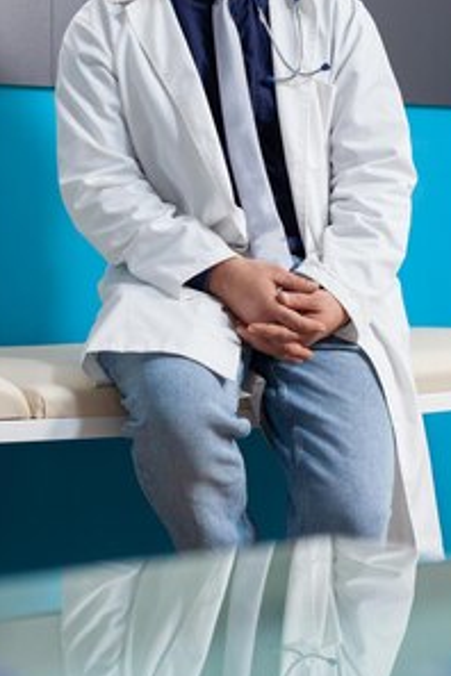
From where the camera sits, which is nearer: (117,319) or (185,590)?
(185,590)

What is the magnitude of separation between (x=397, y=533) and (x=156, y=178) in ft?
2.00

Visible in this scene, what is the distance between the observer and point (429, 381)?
8.83ft

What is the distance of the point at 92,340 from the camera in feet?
8.09

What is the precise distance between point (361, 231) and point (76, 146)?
0.42 meters

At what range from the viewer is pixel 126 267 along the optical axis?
2600 millimetres

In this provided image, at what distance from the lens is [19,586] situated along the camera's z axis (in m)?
0.70

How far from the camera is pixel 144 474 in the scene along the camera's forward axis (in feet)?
8.03

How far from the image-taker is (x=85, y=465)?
3.12 metres

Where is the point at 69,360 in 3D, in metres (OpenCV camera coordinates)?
(-0.22, 0.03, 2.65)

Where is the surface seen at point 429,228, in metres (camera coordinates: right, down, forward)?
(0.38, -0.21, 3.51)

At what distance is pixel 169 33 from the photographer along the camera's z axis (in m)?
2.66

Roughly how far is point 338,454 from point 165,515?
0.24 metres

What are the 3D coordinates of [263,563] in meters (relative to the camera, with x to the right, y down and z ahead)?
(0.01, 0.09, 0.74)

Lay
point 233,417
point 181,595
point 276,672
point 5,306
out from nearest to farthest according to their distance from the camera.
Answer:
point 276,672 < point 181,595 < point 233,417 < point 5,306

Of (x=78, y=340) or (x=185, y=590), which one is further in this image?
(x=78, y=340)

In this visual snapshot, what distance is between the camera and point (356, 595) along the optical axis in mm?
687

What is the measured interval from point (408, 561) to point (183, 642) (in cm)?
18

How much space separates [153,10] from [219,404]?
2.08ft

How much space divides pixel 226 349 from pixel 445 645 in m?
1.85

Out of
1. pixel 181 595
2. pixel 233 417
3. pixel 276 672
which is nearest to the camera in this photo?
pixel 276 672

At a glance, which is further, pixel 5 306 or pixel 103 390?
pixel 5 306

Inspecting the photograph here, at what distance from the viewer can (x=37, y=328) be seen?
10.0 ft
